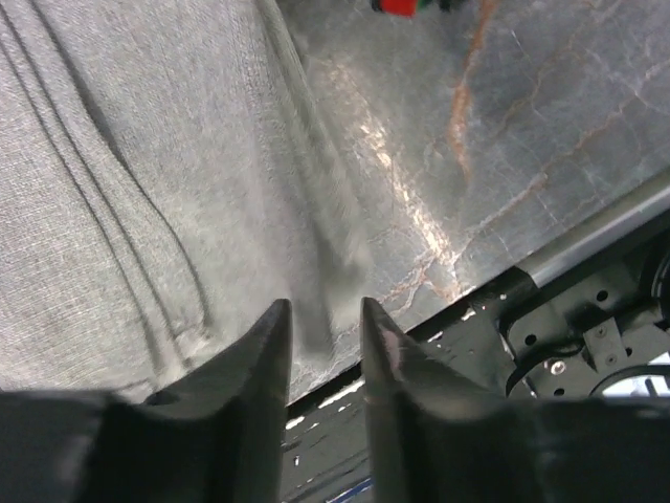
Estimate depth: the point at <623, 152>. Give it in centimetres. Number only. 20.6
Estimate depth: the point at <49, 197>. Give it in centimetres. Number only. 17.9
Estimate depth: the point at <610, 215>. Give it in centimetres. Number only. 21.7
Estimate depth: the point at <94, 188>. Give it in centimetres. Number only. 17.9
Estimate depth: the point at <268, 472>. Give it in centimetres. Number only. 8.8
